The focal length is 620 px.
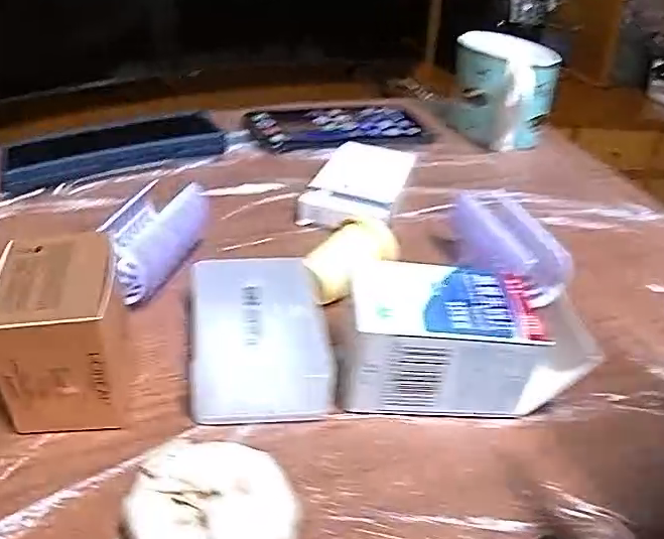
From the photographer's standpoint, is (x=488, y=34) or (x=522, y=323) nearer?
(x=522, y=323)

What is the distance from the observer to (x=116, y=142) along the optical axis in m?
0.400

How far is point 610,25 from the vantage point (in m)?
1.900

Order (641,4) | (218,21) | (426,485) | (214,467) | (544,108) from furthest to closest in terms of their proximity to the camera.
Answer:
1. (641,4)
2. (218,21)
3. (544,108)
4. (426,485)
5. (214,467)

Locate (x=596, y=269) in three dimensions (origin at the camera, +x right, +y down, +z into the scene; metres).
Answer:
(0.166, -0.005, 0.363)

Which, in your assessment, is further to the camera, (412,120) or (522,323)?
(412,120)

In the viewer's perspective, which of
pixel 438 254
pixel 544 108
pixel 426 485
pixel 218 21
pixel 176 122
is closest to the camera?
pixel 426 485

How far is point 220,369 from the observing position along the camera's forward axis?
0.227 metres

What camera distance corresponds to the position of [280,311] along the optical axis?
0.256m

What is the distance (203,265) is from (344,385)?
0.086m

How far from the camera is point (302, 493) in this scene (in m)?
0.211

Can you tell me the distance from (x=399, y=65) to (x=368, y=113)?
44.61 inches

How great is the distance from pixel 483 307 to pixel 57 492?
17.6cm

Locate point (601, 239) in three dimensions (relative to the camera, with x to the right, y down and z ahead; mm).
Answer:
(183, -26, 395)

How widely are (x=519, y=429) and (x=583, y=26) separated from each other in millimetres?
2133

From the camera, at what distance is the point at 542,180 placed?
0.458 metres

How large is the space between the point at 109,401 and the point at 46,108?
129.6 cm

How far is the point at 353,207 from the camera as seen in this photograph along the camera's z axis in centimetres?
35.1

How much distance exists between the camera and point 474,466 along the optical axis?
0.230 metres

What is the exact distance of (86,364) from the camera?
0.202 meters

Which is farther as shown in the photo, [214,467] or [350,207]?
[350,207]

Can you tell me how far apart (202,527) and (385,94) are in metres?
1.439

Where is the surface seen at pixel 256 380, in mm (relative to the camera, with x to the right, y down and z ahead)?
(-28, 41, 228)
